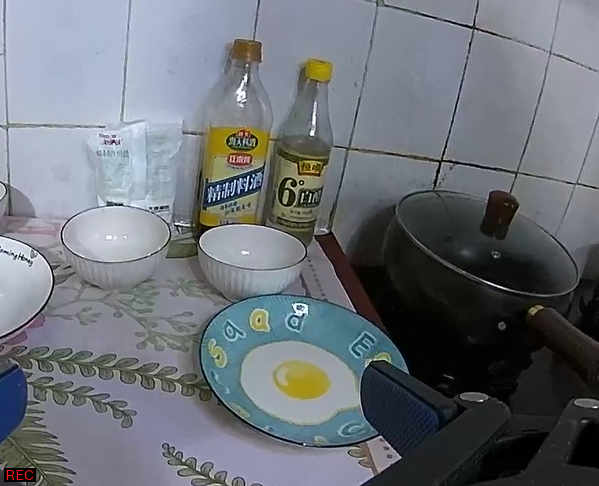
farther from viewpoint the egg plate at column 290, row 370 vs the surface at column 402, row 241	surface at column 402, row 241
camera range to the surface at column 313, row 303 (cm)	56.0
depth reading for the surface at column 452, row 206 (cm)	67.4
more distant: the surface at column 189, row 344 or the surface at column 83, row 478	surface at column 189, row 344
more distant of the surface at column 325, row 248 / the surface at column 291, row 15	surface at column 325, row 248
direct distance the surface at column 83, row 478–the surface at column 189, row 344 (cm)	18.8
